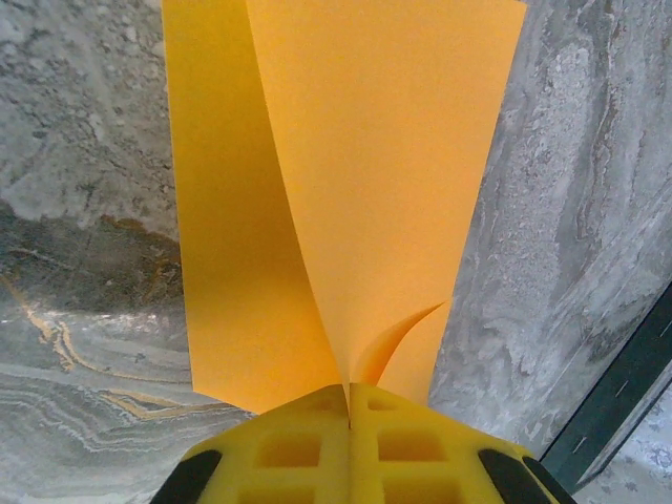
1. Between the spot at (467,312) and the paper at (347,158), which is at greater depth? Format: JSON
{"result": "spot at (467,312)"}
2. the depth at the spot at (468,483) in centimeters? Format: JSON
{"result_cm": 5.4}
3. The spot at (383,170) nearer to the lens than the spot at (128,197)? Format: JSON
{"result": false}
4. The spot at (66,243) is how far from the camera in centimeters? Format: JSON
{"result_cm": 7.5}
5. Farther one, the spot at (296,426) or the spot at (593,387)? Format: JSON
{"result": "spot at (593,387)"}
